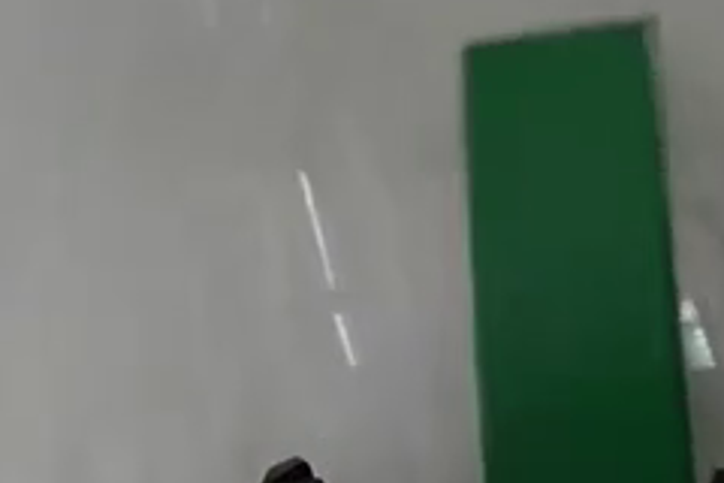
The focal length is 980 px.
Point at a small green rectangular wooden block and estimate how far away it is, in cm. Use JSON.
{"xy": [583, 330], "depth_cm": 11.5}
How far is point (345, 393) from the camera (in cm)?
13.3
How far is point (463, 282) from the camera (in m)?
0.132
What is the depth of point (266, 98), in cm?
14.1
